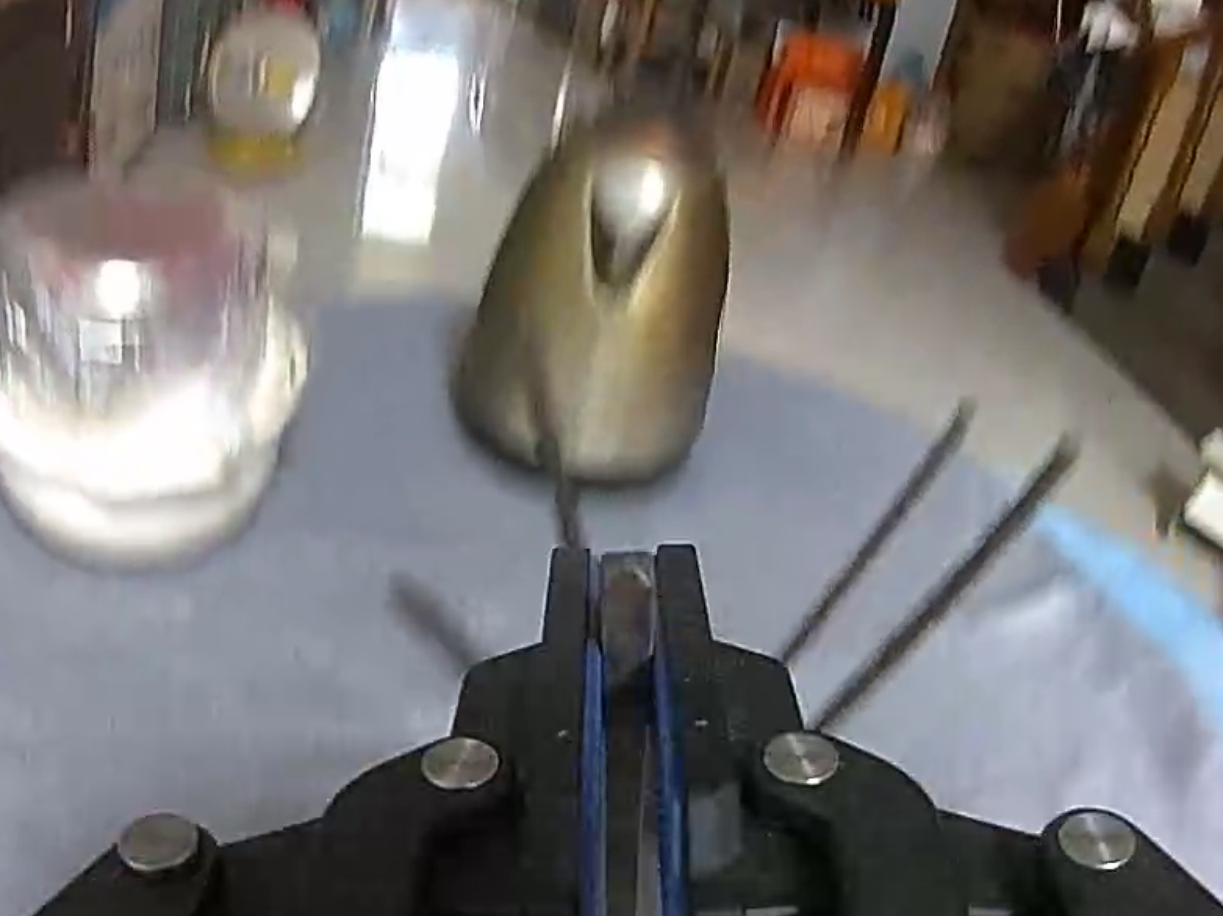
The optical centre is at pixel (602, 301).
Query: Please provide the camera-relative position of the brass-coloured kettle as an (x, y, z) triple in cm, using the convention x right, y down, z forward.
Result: (-0.7, -0.2, 54.0)
